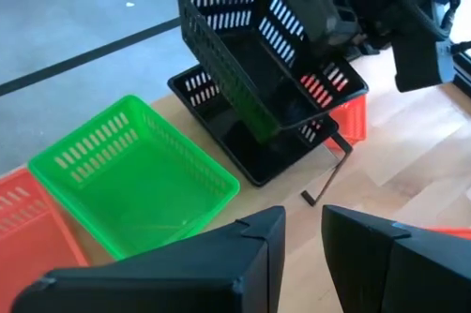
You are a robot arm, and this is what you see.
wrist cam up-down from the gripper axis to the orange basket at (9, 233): 10.7 centimeters down
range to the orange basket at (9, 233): 30.4 centimeters
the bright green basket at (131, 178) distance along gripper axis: 20.5 centimeters
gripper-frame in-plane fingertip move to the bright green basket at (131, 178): 16.2 centimeters left, then 6.2 centimeters down
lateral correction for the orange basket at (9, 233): Left
